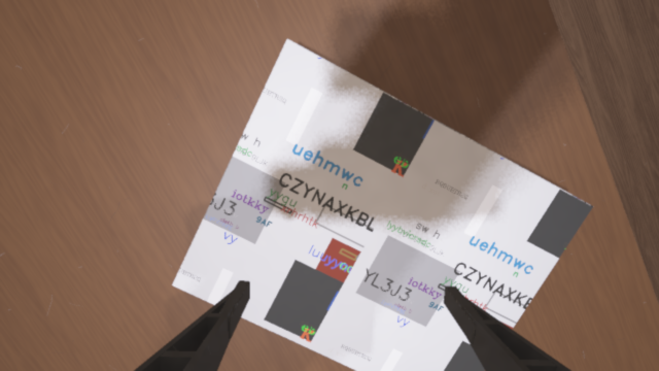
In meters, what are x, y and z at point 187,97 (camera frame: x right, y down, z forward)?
(-0.110, -0.069, 0.218)

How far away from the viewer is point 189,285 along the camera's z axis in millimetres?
204

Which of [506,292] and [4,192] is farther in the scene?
[4,192]

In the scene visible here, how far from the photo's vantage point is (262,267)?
202 mm

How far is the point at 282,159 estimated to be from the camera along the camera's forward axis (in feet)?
0.63

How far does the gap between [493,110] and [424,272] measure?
0.451 ft

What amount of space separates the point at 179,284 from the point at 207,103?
0.452ft

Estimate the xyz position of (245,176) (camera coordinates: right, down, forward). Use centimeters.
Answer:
(-5.8, -0.6, 19.3)

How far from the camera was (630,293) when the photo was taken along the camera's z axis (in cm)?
24.5

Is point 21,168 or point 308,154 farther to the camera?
point 21,168

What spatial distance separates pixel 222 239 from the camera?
7.83 inches

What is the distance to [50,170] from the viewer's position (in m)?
0.23

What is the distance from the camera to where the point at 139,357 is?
9.85 inches

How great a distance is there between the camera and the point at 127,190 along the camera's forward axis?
229 millimetres

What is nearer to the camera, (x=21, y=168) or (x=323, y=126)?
(x=323, y=126)

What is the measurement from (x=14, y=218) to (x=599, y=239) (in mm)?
489

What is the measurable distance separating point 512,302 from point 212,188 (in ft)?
0.81

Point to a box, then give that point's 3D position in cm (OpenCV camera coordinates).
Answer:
(372,224), at (3.0, 2.7, 19.8)
